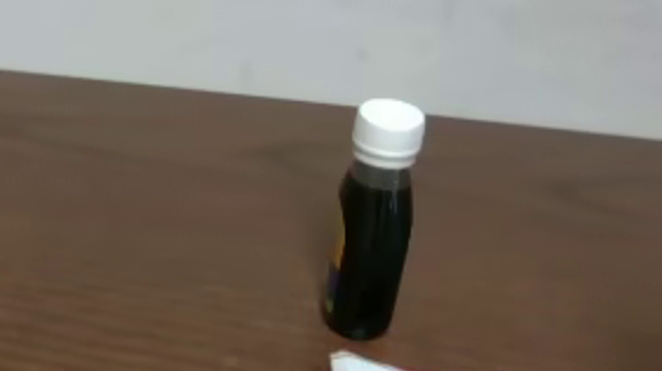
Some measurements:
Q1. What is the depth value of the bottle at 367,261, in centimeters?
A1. Somewhere near 34.5 cm.

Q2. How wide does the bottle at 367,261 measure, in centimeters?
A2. Something like 3.1 cm.

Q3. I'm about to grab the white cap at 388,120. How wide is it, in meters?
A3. It's about 0.028 m across.

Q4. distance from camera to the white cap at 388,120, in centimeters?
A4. It's about 31.9 cm away.

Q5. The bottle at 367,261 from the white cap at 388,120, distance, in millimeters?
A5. approx 66 mm

